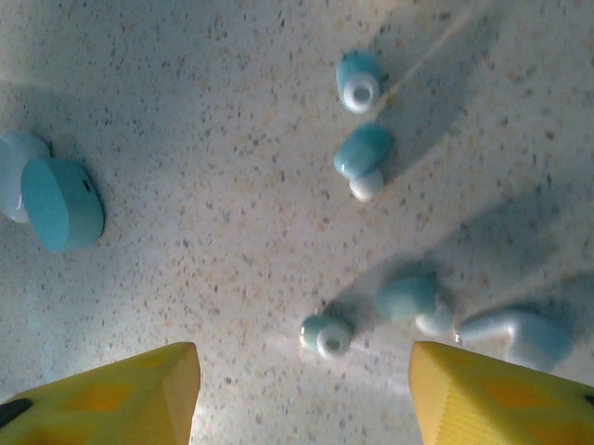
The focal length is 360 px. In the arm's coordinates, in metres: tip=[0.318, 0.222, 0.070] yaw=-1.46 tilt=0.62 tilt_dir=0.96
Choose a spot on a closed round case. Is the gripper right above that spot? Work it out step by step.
Closed round case: pixel (60, 202)
Spot straight below the gripper: (373, 304)
Offset right in the picture ~ -0.170 m
Offset up in the picture ~ 0.042 m
Picture right, in the arm's axes = (cos(yaw), sin(yaw)) = (cos(-1.46), sin(-1.46)) = (0.111, -0.994)
Picture up, in the arm's axes = (-sin(yaw), cos(yaw)) = (0.994, 0.111)
Move = offset right * picture right + offset up * picture up = -0.170 * (0.111, -0.994) + 0.042 * (0.994, 0.111) = (0.023, 0.174) m
New position = tip + move = (0.318, 0.222) + (0.023, 0.174) = (0.341, 0.396) m
Distance to move = sqrt(0.023**2 + 0.174**2) = 0.176 m
Lined up (within 0.02 m)? 0.176 >= 0.02, so no
